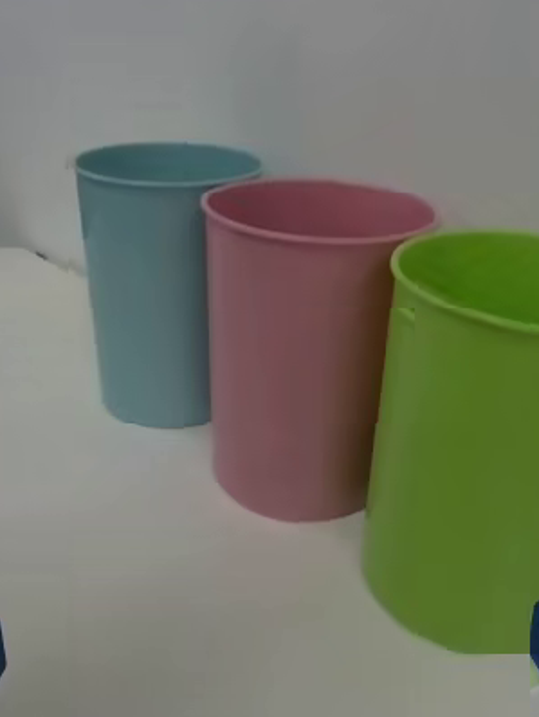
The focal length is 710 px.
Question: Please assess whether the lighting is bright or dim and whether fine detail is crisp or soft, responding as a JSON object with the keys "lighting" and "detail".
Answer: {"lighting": "dim", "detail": "soft"}

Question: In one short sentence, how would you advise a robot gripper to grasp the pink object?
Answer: Grip its wall gently at the rim, with one finger inside and one outside.

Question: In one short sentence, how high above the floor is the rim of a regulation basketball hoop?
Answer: The rim of a regulation basketball hoop is 10 feet, or about 3.05 metres, above the floor.

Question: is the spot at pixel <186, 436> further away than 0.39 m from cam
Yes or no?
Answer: yes

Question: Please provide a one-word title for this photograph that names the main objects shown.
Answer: Bins

